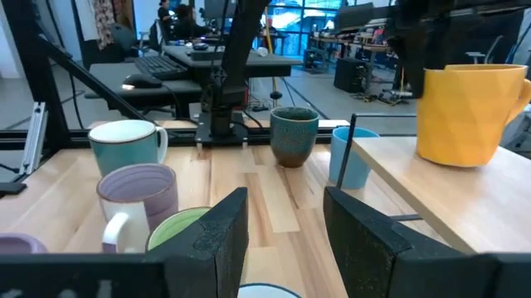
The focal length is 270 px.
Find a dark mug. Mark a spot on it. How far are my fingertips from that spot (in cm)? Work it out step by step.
Where the fingertips would meet: pixel (289, 196), depth ≈ 10.9 cm
Dark mug: pixel (288, 129), depth ≈ 52.3 cm
Ahead = object depth − fingertip depth = 52.3 − 10.9 = 41.4 cm
Right of the fingertips ≈ 3.7 cm
Down from the fingertips ≈ -6.0 cm
Straight-line distance = √(ahead² + right² + down²) = √(41.4² + 3.7² + (-6.0)²) = 42.0 cm
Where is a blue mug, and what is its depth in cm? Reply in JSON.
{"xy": [124, 140], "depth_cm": 37.8}
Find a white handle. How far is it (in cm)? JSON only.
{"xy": [163, 148], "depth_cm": 48.0}
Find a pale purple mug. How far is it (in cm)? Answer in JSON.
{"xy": [137, 189], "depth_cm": 34.9}
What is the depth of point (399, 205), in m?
0.471
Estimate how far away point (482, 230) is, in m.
0.203
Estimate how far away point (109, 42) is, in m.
3.449
